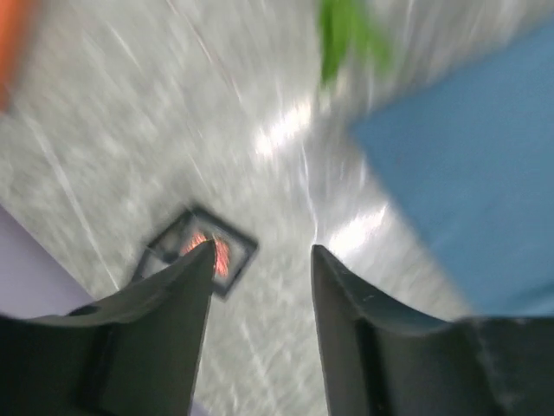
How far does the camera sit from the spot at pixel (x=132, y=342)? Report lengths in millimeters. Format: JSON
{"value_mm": 65}
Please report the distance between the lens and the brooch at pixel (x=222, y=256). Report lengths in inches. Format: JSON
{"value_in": 12.5}
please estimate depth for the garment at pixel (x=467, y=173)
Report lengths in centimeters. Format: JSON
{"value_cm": 24.3}
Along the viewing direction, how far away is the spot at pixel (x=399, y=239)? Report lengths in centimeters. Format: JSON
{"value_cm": 27.5}
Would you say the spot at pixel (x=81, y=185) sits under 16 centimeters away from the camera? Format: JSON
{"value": false}
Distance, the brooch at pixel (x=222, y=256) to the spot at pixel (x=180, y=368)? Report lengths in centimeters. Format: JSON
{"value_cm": 22.1}
